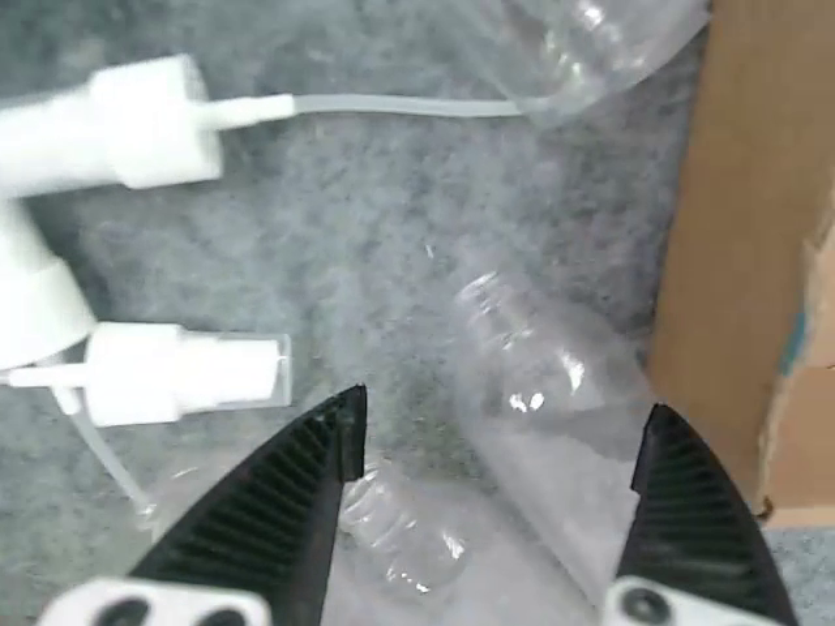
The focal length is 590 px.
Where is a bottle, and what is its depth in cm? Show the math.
Position in the image: (555, 401)
Edges: (493, 475), (636, 361)
Span in pixels = √((636 − 493)² + (475 − 361)²) = 183 px
True span ≈ 5.4 cm
Depth = focal length × true span ÷ span in pixels = 590 × 5.4 ÷ 183 = 17.4 cm
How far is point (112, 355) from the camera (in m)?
0.136
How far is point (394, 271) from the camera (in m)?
0.150
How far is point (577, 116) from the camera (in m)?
0.142
